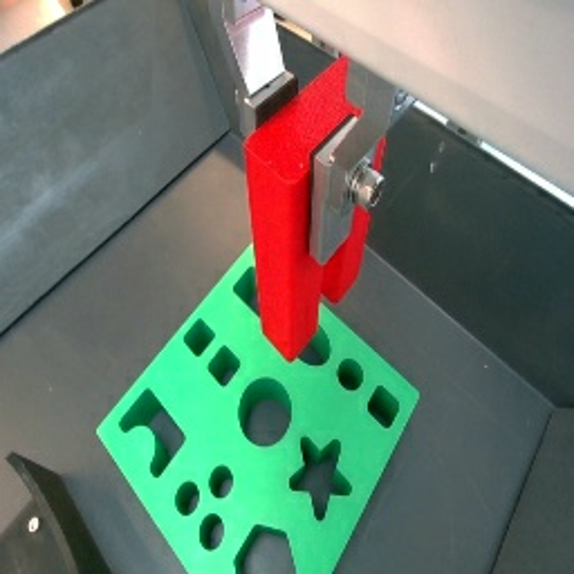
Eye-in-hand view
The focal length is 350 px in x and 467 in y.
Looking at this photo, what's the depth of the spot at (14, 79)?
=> 43.7cm
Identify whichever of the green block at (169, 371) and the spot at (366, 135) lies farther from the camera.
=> the green block at (169, 371)
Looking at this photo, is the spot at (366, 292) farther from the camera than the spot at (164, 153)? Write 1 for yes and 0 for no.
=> 0
